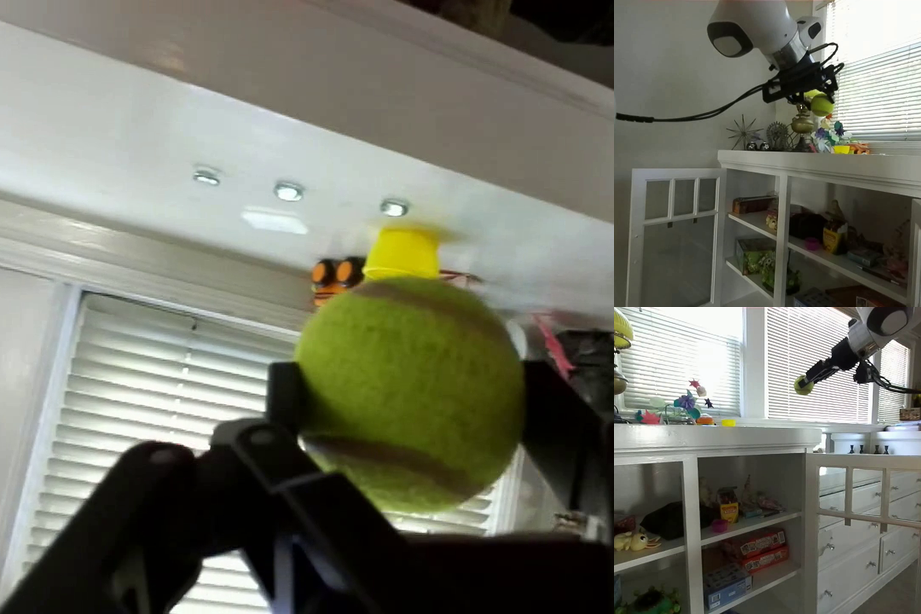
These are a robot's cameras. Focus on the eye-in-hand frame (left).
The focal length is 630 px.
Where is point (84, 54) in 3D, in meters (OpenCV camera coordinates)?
(-0.107, -0.121, 0.300)

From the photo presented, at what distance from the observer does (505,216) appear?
40.8 cm

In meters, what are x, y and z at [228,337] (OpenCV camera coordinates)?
(-0.099, 0.038, 0.780)

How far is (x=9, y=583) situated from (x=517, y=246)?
2.074 ft

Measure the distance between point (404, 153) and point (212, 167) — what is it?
0.14 metres

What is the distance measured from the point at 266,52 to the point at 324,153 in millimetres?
66

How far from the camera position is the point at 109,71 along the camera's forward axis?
0.31 metres

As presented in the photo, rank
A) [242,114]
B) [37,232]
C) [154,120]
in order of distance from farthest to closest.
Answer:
[37,232]
[154,120]
[242,114]

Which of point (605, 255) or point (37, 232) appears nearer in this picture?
point (605, 255)

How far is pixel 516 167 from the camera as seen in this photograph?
0.36 metres

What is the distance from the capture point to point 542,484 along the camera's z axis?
86.2 centimetres

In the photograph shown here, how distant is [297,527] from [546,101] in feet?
1.15

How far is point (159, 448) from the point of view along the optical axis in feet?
0.38

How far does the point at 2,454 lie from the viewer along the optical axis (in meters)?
0.68

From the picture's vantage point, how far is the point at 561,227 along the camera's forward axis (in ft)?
1.33

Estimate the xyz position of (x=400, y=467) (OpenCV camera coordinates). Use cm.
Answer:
(2.1, 3.6, 14.0)

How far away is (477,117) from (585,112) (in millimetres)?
76

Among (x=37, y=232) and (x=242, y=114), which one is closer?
(x=242, y=114)

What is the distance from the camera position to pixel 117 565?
88mm

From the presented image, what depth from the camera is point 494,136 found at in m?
0.36

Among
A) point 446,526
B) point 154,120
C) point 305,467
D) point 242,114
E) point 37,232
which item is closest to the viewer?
point 305,467

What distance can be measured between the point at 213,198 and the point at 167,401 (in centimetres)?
33.3

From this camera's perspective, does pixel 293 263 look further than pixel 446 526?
No
